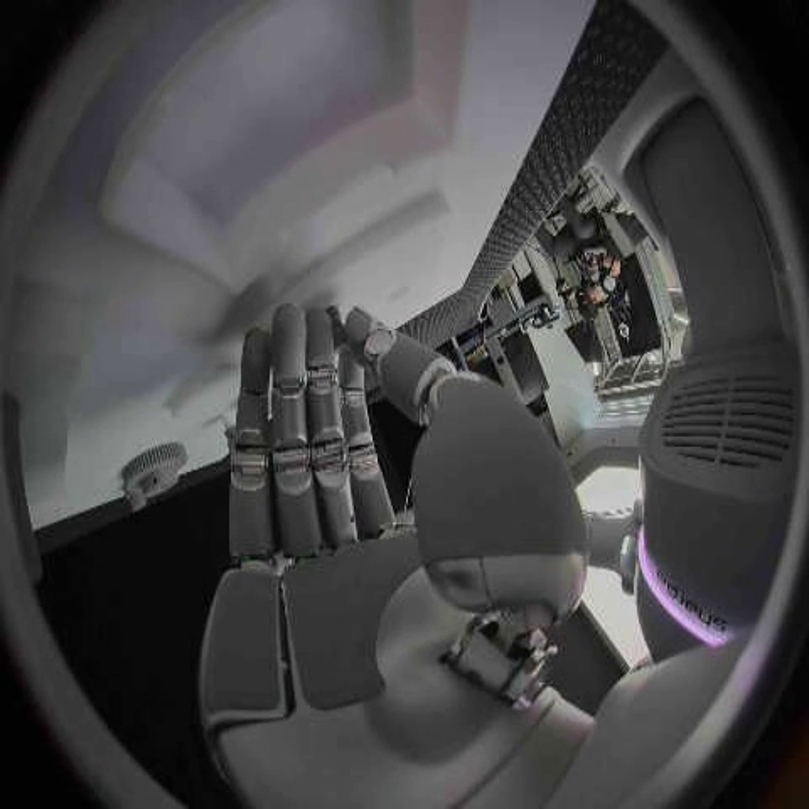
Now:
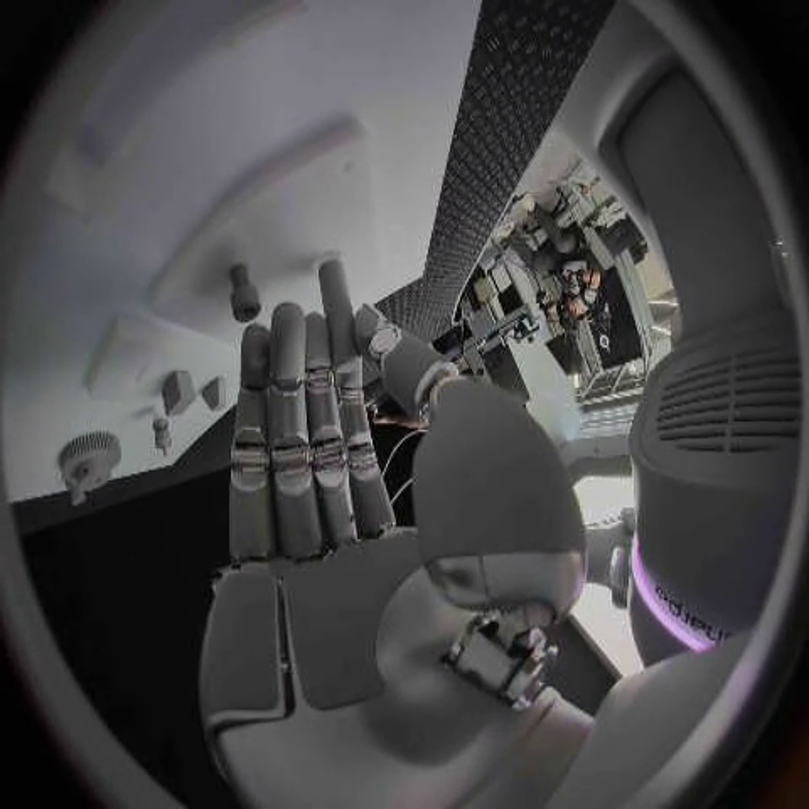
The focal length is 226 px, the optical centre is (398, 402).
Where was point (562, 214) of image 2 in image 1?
[581, 199]
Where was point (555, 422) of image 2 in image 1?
[573, 410]
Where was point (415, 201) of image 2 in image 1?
[465, 239]
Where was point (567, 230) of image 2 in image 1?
[586, 215]
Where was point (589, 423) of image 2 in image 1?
[606, 413]
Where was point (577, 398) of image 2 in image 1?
[595, 387]
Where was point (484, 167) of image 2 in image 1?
[523, 205]
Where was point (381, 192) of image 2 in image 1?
[442, 239]
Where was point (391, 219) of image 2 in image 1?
[445, 255]
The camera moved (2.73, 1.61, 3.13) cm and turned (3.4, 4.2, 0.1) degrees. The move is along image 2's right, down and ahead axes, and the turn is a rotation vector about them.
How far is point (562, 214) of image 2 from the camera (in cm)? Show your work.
Match in image 1: (581, 199)
Lens distortion: too large to triangulate
Depth by eye: about 159.3 cm
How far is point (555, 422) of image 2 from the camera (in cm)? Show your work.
Match in image 1: (573, 410)
Lens distortion: too large to triangulate
Depth by eye: about 302.2 cm
